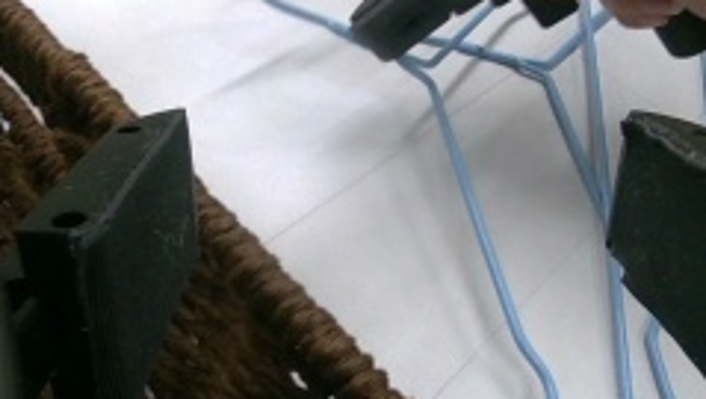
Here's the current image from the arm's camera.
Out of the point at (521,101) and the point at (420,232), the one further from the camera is the point at (521,101).
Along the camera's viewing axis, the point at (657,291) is 3.9 in out.
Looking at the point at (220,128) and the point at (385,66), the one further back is the point at (385,66).
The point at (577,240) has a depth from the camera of 11.5 in.
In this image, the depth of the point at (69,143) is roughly 6.6 in.
